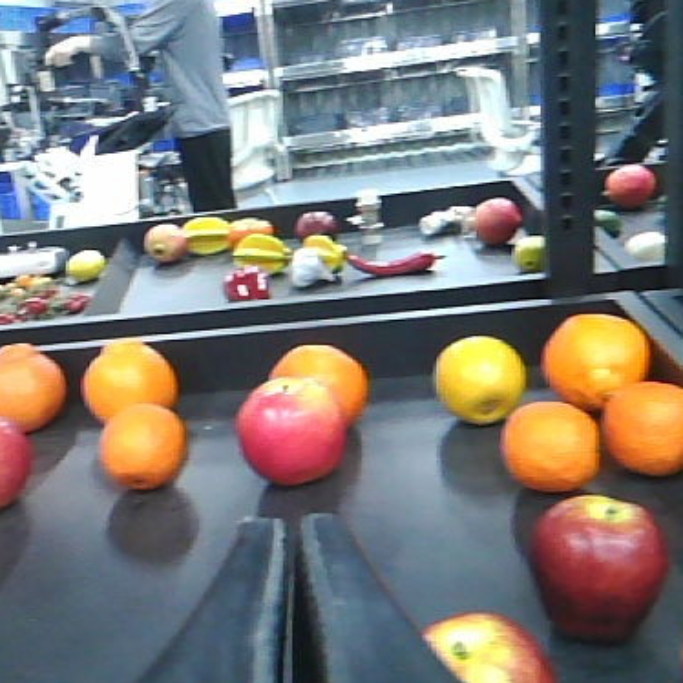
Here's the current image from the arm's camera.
Estimate how far the apples sits to the left or right of the gripper tips. Use meters.
right by 0.182m
How far in the gripper's pointing direction does the apples lie beyond the fingertips (meters)?
0.338m
